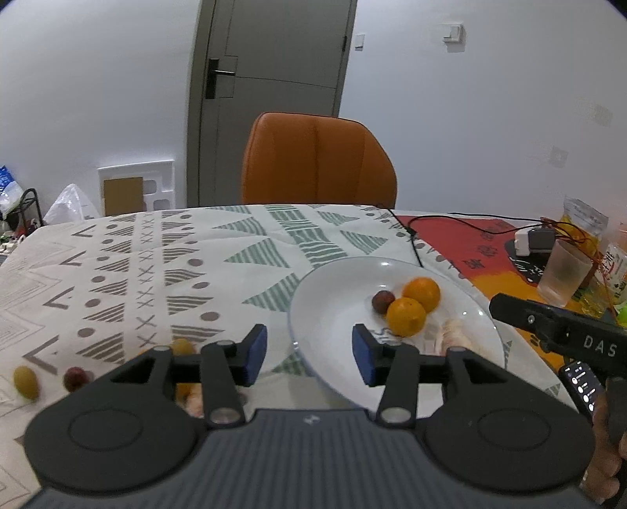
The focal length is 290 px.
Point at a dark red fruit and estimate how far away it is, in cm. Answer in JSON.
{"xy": [384, 297], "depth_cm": 28.3}
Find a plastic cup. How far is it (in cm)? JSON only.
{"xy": [553, 280], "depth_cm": 37.2}
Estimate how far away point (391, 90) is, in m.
1.182
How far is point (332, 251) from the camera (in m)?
0.395
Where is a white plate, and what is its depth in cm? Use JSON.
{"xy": [332, 297], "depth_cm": 28.8}
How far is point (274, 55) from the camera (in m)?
1.311
